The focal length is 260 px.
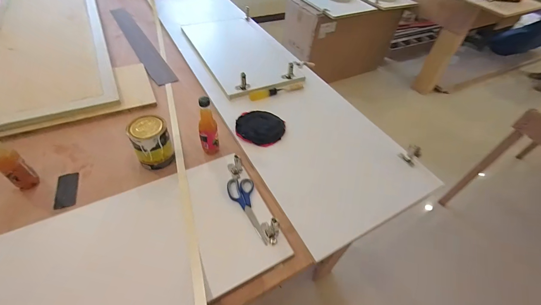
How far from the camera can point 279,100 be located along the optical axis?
3.281 ft

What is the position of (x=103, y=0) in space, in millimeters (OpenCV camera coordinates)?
(-1015, -924, 1571)

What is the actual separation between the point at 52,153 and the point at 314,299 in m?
1.166

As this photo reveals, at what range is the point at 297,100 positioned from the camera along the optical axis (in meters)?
1.004

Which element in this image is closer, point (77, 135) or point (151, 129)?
point (151, 129)

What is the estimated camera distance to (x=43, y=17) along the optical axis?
1266 millimetres

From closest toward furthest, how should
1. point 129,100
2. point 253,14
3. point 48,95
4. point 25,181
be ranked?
point 25,181 < point 129,100 < point 48,95 < point 253,14

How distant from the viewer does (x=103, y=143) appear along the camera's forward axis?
2.732 ft

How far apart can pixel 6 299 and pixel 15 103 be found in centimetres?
71.9

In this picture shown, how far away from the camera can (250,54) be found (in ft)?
3.987

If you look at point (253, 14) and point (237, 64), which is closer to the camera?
point (237, 64)

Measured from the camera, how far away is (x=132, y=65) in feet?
3.720

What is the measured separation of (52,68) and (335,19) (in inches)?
74.23

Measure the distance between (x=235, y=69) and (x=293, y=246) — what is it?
785 millimetres

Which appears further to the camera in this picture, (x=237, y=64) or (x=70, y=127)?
(x=237, y=64)

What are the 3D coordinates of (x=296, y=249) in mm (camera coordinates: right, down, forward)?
(65, 238, 637)

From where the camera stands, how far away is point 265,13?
252.7 cm

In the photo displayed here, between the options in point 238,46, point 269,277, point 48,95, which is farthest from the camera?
point 238,46

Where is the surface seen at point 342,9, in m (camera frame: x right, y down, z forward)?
(0.655, -1.305, 2.358)

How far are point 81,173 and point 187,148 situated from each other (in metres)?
0.303

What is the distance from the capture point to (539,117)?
3.752 feet

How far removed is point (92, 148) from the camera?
82.2 cm

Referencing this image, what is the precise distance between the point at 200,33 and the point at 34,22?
75.4 centimetres
